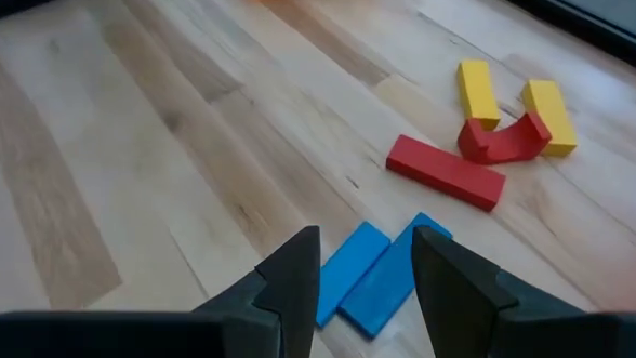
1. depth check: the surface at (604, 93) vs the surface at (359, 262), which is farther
surface at (604, 93)
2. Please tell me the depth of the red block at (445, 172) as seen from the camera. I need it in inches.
10.7
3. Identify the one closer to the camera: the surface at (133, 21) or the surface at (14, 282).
surface at (14, 282)
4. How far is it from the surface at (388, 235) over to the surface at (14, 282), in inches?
10.7
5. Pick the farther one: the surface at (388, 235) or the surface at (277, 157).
surface at (277, 157)
